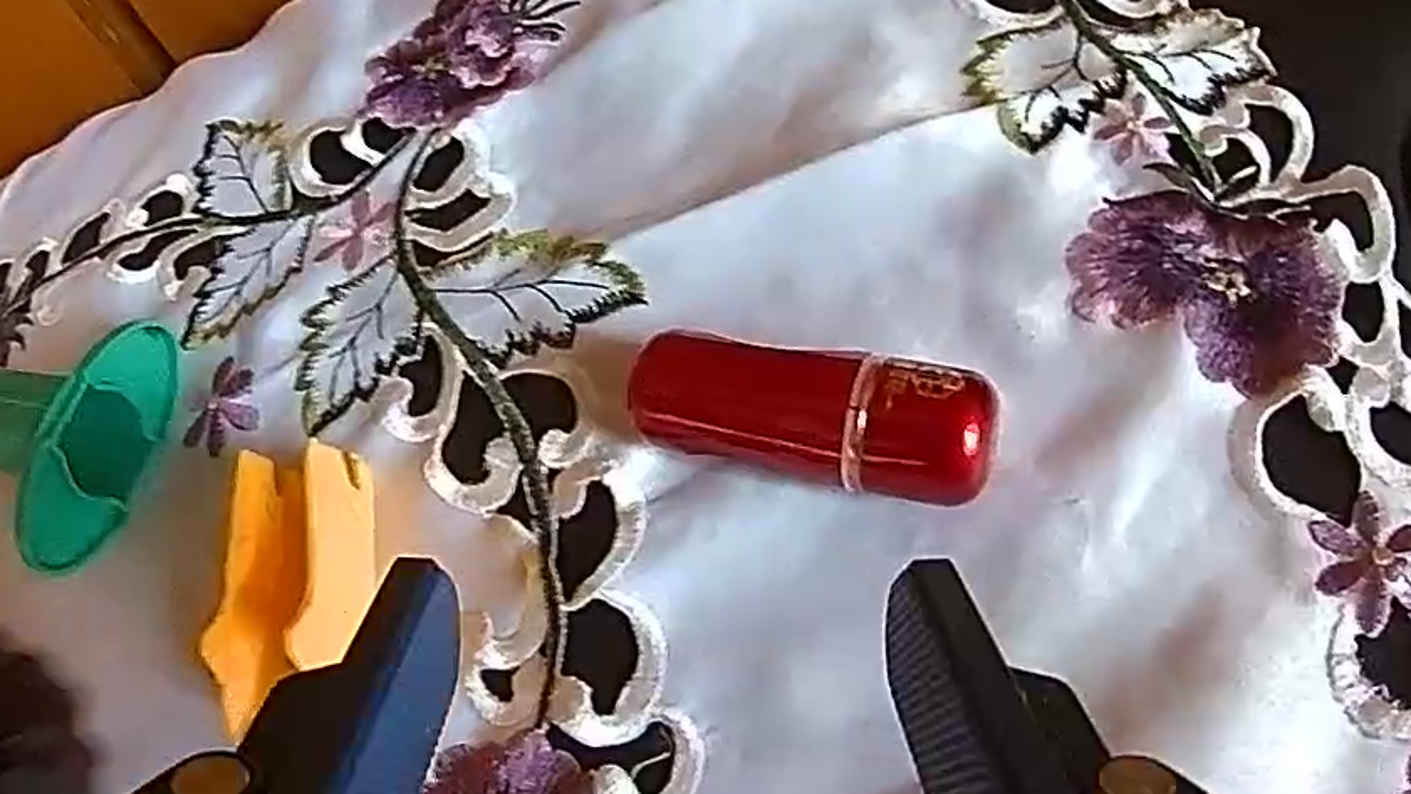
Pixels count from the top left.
Relative to the red cylinder located at (883, 425), the white cloth located at (754, 93) in camera depth is farther.
In image terms, the vertical direction the white cloth located at (754, 93) must move to reach the red cylinder located at (883, 425) is down.
